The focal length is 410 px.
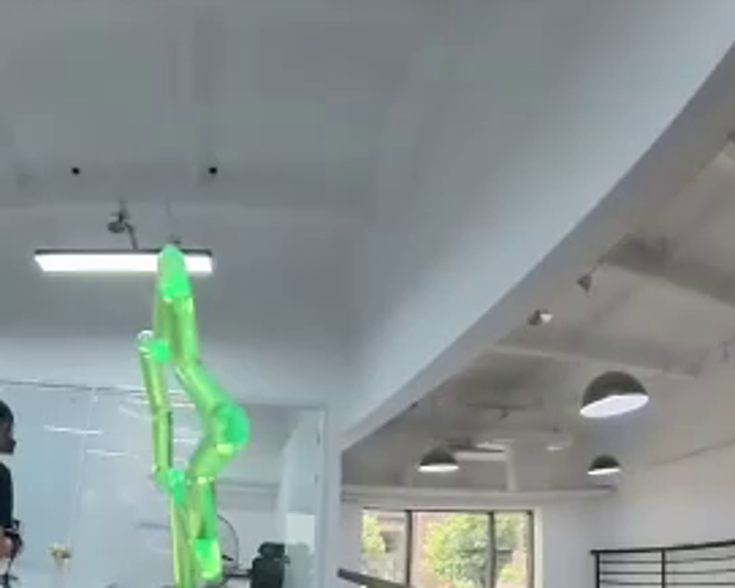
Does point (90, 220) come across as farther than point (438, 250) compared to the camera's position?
Yes

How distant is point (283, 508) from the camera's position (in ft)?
12.12

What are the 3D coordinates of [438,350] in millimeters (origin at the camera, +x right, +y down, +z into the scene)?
(365, 281, 2198)

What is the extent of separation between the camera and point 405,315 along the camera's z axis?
264.9 centimetres

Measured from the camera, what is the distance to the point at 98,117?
2.41 m

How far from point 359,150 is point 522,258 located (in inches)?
70.79

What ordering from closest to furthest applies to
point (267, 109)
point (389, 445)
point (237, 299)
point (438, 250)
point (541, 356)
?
point (438, 250)
point (267, 109)
point (237, 299)
point (541, 356)
point (389, 445)

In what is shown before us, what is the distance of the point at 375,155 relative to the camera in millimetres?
3157

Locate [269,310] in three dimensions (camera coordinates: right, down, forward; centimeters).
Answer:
(-86.7, 13.1, 371.2)

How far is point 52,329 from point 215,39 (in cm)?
279.2

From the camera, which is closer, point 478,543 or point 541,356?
point 541,356

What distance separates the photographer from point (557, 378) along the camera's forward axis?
5.97 metres

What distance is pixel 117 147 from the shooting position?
8.592 ft

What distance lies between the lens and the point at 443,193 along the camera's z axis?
7.714 feet

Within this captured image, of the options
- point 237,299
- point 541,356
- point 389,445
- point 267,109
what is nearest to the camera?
point 267,109

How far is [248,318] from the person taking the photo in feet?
11.85

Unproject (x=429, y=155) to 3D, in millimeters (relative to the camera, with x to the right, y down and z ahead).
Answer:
(379, -795, 2539)

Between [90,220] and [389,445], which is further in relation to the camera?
[389,445]

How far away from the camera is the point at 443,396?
6.25 m

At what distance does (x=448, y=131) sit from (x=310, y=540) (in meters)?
3.02

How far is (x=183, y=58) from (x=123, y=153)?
0.85 m

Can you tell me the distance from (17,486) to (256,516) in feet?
7.71

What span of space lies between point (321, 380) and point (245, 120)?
2141 mm
